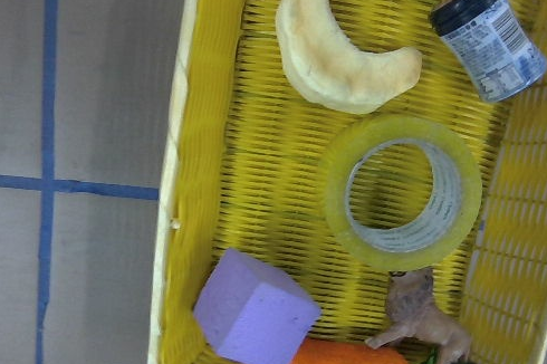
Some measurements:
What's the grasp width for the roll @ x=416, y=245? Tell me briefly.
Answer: My estimate is 110 mm.
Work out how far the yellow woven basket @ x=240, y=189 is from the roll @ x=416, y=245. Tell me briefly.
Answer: approx 138 mm
